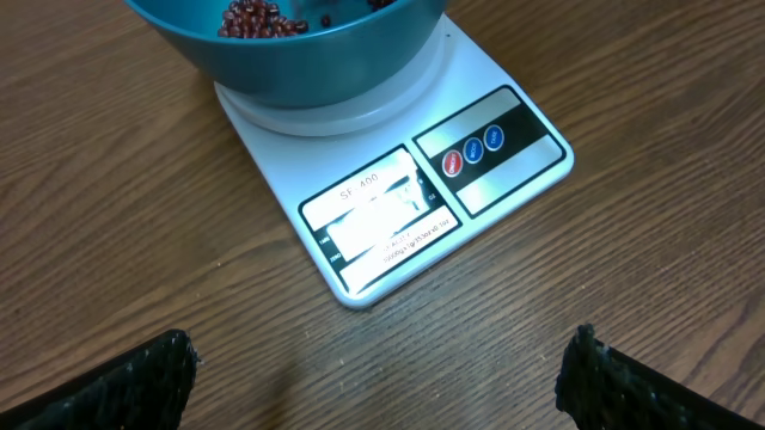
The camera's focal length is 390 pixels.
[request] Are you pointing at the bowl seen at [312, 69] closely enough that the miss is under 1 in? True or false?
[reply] false
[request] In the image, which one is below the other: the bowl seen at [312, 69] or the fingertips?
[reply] the fingertips
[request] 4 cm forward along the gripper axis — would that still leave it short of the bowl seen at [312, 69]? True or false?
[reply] true
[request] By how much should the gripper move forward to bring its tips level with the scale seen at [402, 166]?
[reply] 12.9 cm
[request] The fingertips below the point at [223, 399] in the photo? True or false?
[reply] false
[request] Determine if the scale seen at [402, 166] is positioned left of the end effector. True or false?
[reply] false
